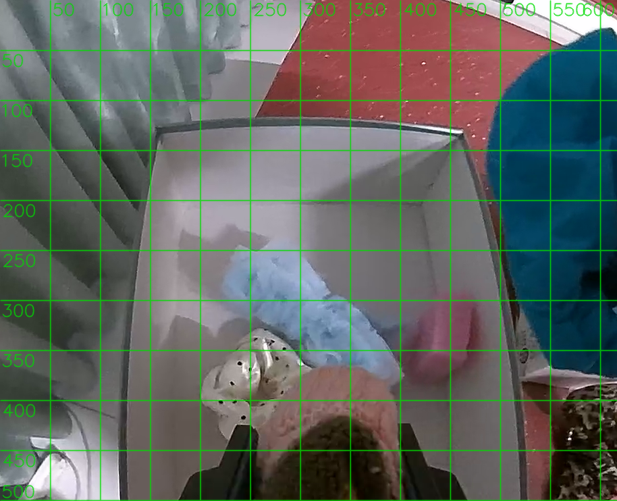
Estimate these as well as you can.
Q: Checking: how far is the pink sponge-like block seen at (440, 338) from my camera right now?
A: About 9.0 inches
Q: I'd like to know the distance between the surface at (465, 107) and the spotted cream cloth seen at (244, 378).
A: About 14.2 inches
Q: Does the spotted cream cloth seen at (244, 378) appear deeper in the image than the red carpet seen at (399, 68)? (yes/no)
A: No
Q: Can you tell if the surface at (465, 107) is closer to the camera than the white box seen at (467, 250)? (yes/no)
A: No
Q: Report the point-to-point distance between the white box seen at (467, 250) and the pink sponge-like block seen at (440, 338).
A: About 2.6 inches
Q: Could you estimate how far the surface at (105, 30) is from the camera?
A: About 23.4 inches
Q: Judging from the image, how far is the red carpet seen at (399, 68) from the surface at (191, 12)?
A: About 27.4 inches
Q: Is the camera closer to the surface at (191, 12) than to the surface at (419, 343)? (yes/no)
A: No
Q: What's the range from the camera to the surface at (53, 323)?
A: About 26.9 inches
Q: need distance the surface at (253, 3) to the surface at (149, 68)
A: About 28.4 inches
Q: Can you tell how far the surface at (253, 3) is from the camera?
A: About 52.4 inches
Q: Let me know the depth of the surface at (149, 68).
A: About 32.6 inches
